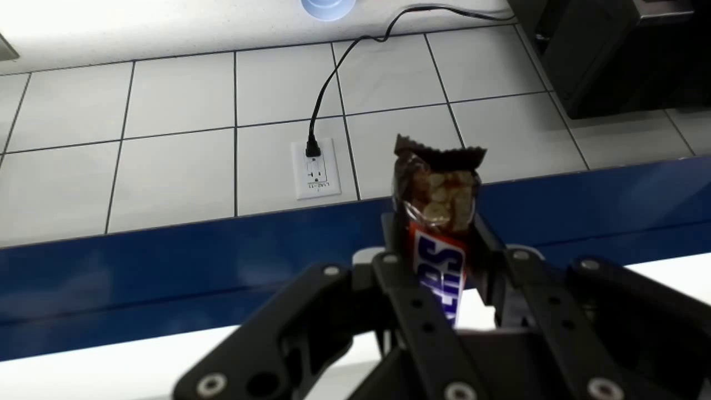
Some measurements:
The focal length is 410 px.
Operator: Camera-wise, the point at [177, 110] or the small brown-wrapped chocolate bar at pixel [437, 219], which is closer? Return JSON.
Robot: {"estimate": "small brown-wrapped chocolate bar at pixel [437, 219]"}
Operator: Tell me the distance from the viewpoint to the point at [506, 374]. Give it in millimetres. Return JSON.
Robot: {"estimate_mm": 82}
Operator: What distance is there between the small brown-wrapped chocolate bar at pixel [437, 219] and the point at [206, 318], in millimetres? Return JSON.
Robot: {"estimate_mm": 168}
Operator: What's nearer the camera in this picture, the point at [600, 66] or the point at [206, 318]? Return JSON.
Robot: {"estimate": "point at [206, 318]"}
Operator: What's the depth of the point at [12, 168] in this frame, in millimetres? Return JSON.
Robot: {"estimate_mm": 696}
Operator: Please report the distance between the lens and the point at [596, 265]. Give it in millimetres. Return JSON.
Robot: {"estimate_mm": 119}
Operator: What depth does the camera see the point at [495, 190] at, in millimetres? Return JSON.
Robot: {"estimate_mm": 295}
